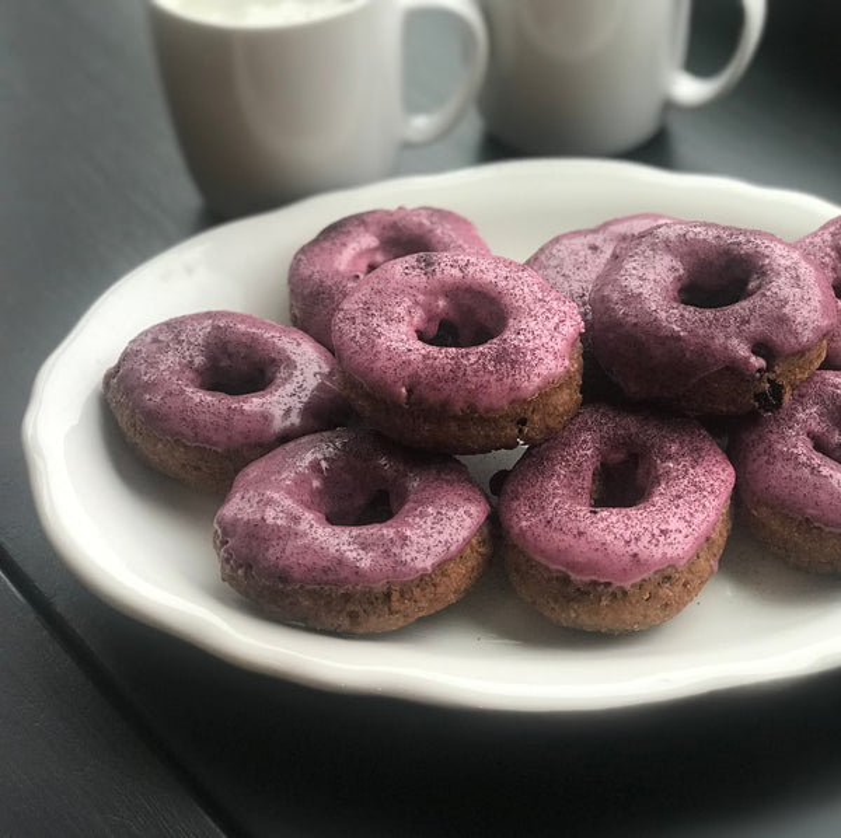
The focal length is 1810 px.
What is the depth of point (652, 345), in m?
0.526
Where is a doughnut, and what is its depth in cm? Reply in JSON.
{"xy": [351, 531], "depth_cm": 50.3}
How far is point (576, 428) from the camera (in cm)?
54.1
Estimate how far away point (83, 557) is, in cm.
51.2
